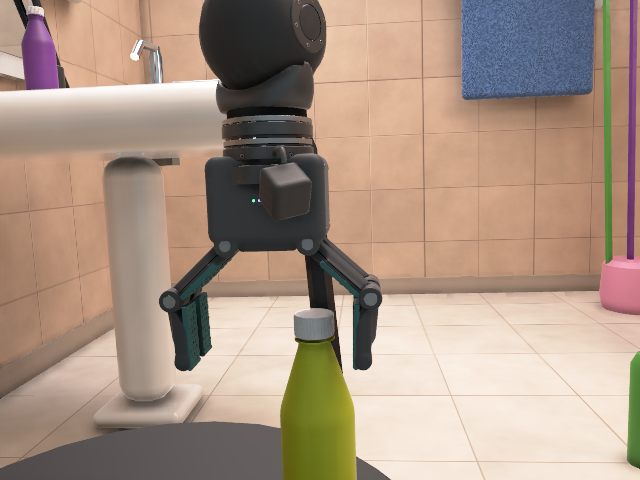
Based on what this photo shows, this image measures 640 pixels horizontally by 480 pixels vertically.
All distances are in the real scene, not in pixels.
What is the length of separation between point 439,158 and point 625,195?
85.2 centimetres

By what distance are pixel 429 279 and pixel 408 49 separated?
1062mm

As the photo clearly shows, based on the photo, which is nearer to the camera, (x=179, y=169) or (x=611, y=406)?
(x=611, y=406)

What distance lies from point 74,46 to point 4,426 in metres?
1.30

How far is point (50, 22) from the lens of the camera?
176.8cm

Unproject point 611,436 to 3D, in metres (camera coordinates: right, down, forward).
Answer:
(0.627, 0.422, 1.148)

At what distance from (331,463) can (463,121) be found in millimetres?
2267

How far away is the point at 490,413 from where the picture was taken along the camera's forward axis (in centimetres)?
127.7

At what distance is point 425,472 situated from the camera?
40.81 inches

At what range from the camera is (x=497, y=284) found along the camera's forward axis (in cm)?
251.0

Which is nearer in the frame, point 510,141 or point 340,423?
point 340,423

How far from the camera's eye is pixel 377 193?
2507mm

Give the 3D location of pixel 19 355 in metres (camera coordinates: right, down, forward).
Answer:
(-0.882, 0.339, 1.567)

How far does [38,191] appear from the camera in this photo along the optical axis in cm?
167.9

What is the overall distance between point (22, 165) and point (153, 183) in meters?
0.63

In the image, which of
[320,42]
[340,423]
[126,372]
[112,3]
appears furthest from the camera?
[112,3]

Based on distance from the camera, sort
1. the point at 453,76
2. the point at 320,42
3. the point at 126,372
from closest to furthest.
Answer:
the point at 320,42, the point at 126,372, the point at 453,76

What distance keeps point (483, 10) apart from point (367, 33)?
1.654 ft

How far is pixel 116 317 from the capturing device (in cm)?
126.9

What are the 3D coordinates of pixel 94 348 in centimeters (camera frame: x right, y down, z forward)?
(-79.7, 38.3, 188.7)

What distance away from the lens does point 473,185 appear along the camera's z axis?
97.14 inches

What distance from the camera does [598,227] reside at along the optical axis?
96.30 inches

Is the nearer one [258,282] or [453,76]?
[453,76]
